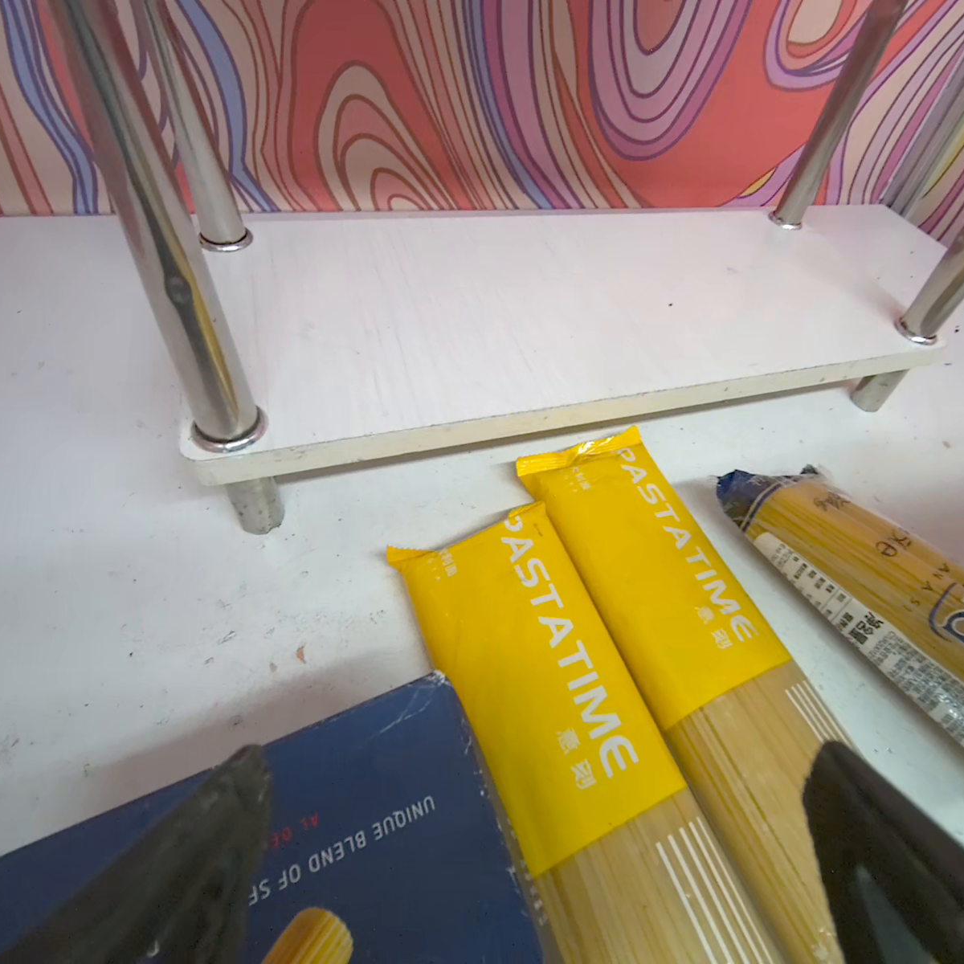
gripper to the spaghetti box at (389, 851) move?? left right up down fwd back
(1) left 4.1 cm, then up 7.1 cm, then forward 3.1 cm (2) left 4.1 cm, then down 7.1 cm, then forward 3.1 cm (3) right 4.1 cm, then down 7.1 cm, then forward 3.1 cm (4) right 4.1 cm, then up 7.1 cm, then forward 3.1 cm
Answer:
2
